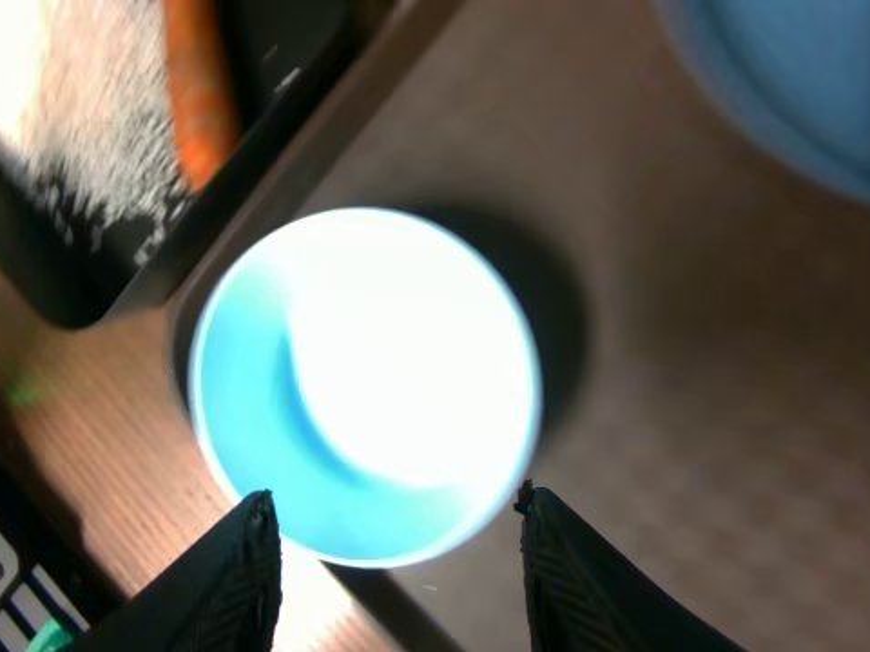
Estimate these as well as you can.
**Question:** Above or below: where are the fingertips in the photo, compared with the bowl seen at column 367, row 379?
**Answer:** below

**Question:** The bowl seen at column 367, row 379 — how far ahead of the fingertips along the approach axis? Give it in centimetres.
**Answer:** 13.9

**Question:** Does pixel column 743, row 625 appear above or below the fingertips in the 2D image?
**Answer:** below

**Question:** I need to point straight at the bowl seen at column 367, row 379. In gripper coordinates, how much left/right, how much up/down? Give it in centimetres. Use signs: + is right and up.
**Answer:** [-0.9, -5.0]

